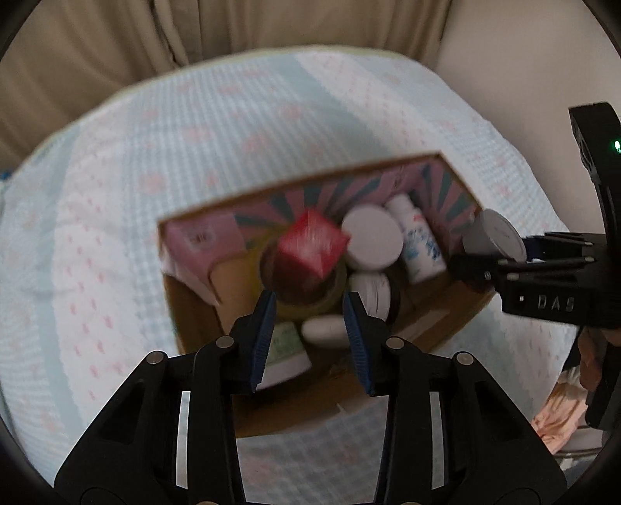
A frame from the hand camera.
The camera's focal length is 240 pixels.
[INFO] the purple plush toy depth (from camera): not in the image
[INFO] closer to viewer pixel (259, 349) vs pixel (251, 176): pixel (259, 349)
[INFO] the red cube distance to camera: 0.18 metres
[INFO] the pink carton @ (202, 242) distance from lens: 0.21 metres
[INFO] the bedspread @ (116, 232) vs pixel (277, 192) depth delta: 0.05 metres
